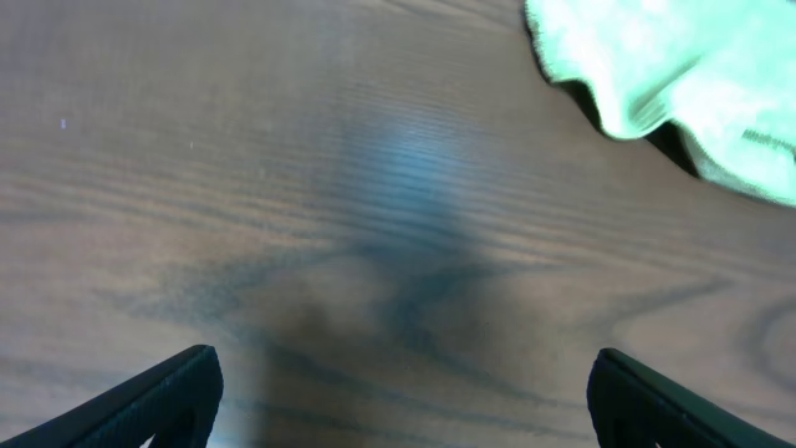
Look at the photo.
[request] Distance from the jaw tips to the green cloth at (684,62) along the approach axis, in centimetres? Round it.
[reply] The green cloth at (684,62) is 27 cm ahead.
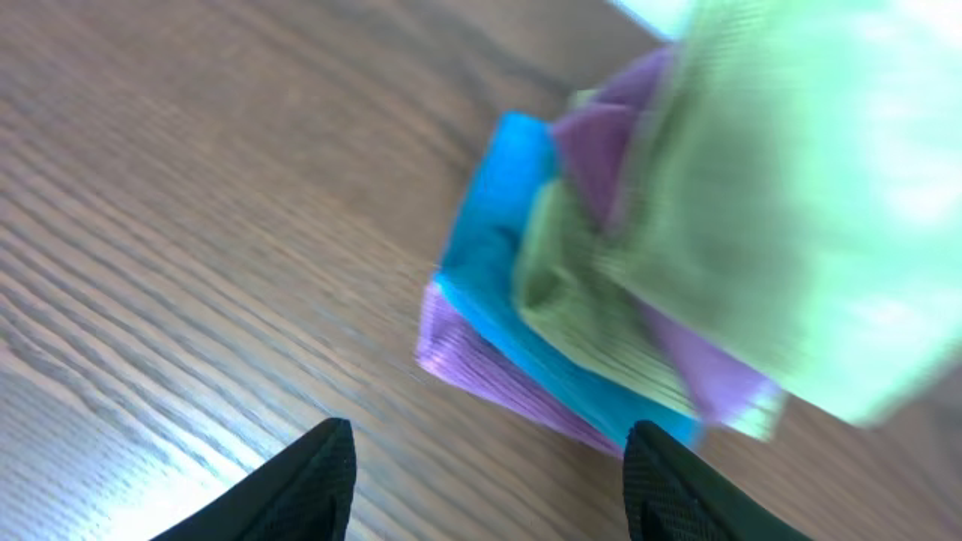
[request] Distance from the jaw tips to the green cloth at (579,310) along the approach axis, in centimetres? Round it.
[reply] The green cloth at (579,310) is 9 cm ahead.
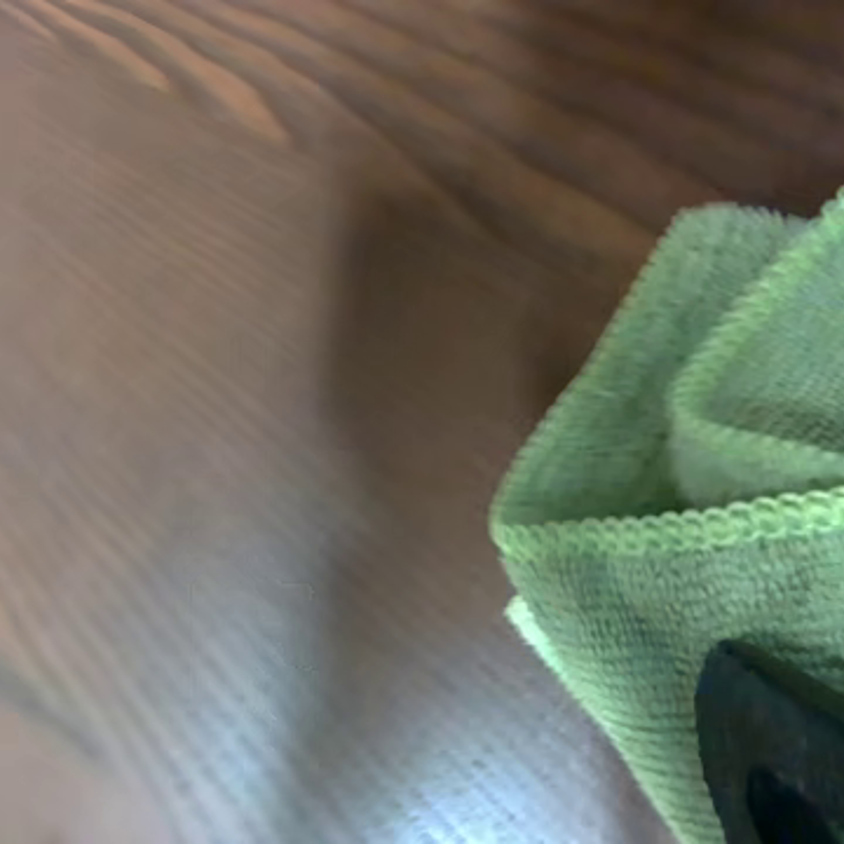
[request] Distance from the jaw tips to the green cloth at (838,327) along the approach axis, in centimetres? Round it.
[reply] The green cloth at (838,327) is 3 cm ahead.
